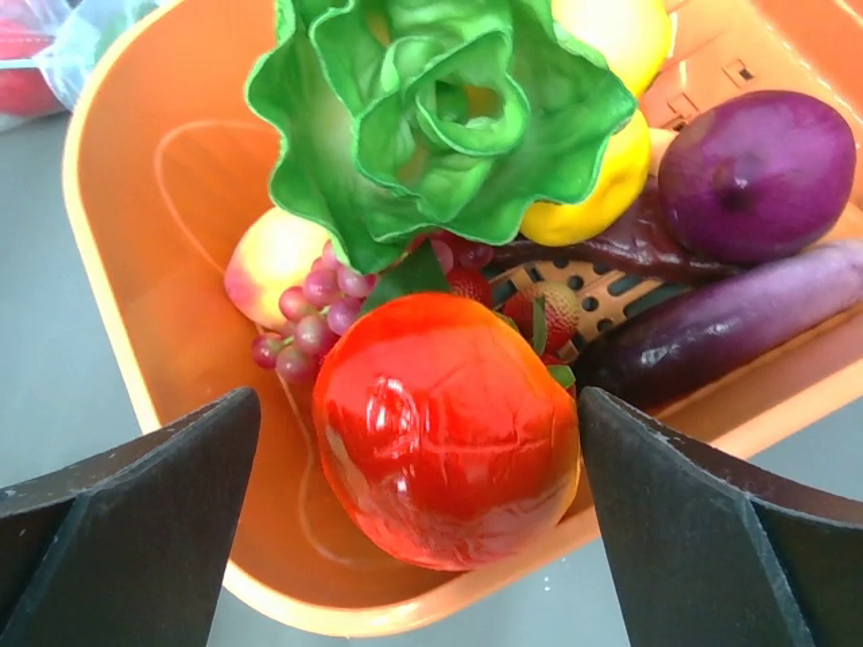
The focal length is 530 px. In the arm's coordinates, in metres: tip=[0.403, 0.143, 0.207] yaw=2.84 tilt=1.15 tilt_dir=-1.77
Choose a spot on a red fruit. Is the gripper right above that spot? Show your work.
Red fruit: pixel (448, 427)
Going straight down, the gripper lands at: (418, 399)
Error right in the image ≈ 0.011 m
Error up in the image ≈ -0.009 m
Image right, in the arm's axes = (cos(yaw), sin(yaw)) = (cos(2.84), sin(2.84)) = (-0.955, 0.297)
Image up, in the arm's axes = (-sin(yaw), cos(yaw)) = (-0.297, -0.955)
Move = error right * image right + error up * image up = 0.011 * (-0.955, 0.297) + (-0.009) * (-0.297, -0.955) = (-0.008, 0.012) m
New position = tip + move = (0.403, 0.143) + (-0.008, 0.012) = (0.395, 0.155) m
Length of the move = sqrt((-0.008)^2 + 0.012^2) = 0.014 m
Lined up (within 0.02 m)? 0.014 < 0.02, so yes
